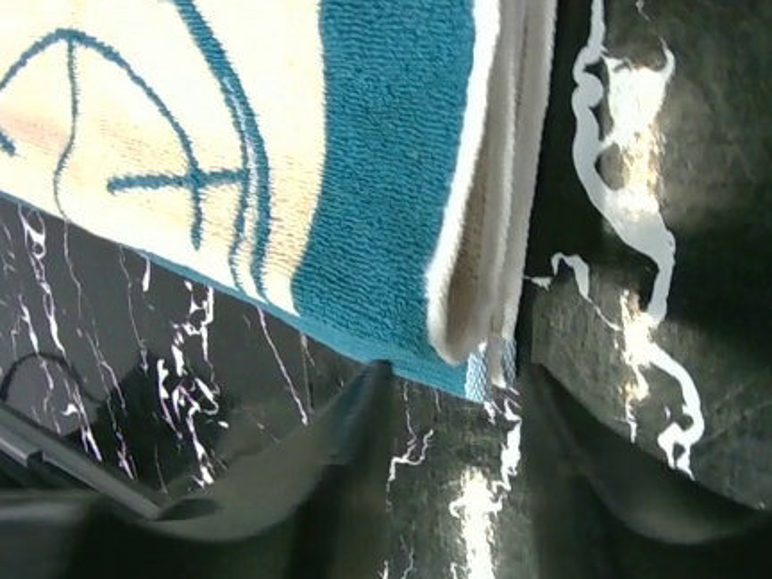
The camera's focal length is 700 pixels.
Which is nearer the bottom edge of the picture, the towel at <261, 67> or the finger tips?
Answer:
The finger tips
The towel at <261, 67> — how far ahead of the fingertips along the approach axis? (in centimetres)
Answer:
Approx. 8.2cm
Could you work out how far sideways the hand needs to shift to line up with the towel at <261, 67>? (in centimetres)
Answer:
Left by 5.1cm
